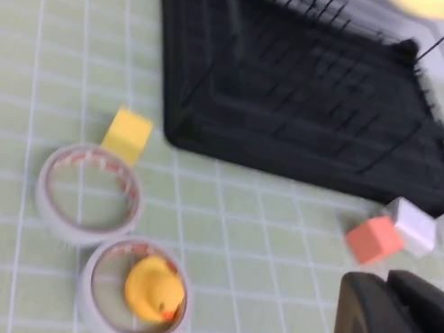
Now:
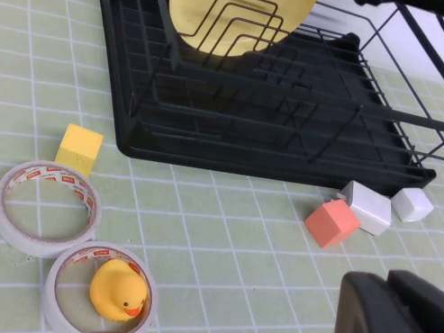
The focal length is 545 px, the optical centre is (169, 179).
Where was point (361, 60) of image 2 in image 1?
[417, 70]
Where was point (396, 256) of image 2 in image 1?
[435, 283]
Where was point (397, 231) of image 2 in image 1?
[438, 255]
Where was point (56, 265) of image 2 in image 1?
[94, 256]
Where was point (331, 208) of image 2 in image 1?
[376, 225]
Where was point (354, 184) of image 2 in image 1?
[401, 200]
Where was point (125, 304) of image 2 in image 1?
[161, 306]
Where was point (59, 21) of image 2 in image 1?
out of view
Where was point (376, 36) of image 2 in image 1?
[438, 46]
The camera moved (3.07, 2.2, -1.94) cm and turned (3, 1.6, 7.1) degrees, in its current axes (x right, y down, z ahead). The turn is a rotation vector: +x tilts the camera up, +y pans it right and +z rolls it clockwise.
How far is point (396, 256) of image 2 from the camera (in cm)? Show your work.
Match in image 1: (435, 283)
Lens distortion: small
With the camera's turn undone = (435, 283) rotated by (-3, -1.6, -7.1) degrees = (431, 278)
Disparity in x = 431 - 396 = 35 px
Pixels from centre = 431 - 169 = 262 px
Depth = (focal length * move right - pixels from centre * move ahead) / disparity = (545 * 3.07 - 262 * (-1.94)) / 35 = (1673.15 - (-508.28)) / 35 = 2181.43 / 35 = 62.3 cm
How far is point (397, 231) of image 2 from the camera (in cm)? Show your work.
Match in image 1: (438, 255)
Lens distortion: small
With the camera's turn undone = (438, 255) rotated by (-3, -1.6, -7.1) degrees = (430, 250)
Disparity in x = 430 - 397 = 33 px
Pixels from centre = 430 - 169 = 261 px
Depth = (focal length * move right - pixels from centre * move ahead) / disparity = (545 * 3.07 - 261 * (-1.94)) / 33 = (1673.15 - (-506.34)) / 33 = 2179.49 / 33 = 66.0 cm
